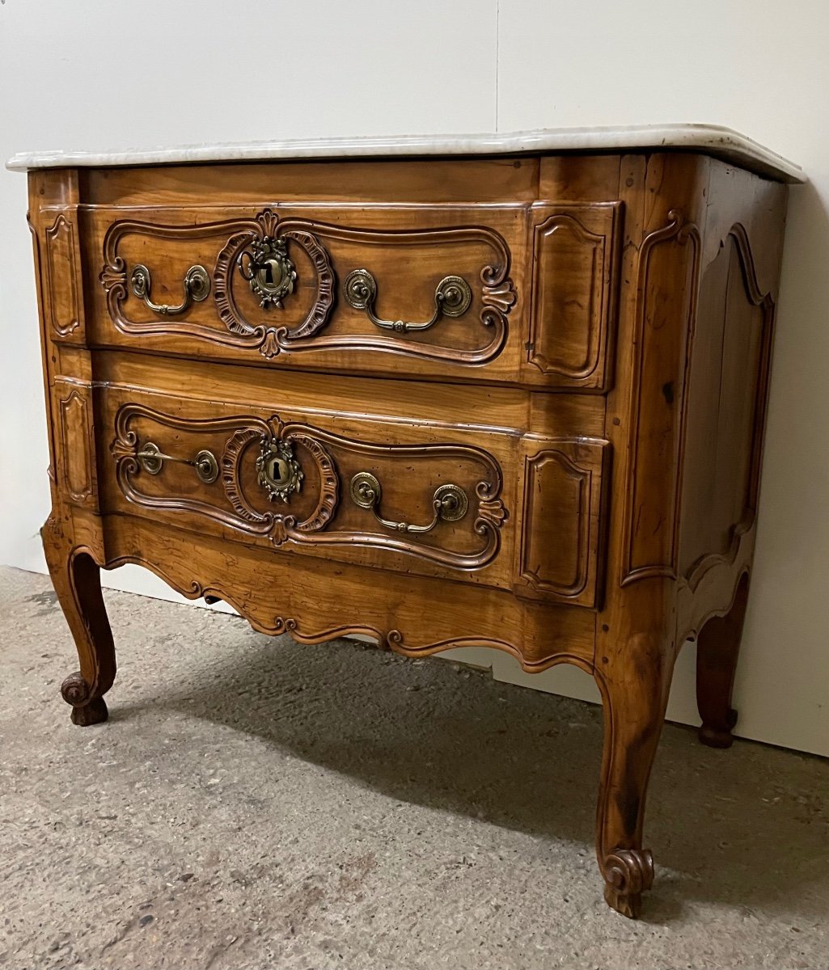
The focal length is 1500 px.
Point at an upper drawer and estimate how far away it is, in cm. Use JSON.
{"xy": [362, 288], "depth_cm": 195.2}
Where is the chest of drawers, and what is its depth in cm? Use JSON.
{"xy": [425, 406], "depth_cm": 196.2}
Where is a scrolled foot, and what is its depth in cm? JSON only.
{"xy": [627, 879], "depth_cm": 195.6}
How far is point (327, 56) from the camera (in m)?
2.612
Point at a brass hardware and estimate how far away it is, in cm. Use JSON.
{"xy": [444, 300], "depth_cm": 190.2}
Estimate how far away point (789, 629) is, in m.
2.389
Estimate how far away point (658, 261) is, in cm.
179.3
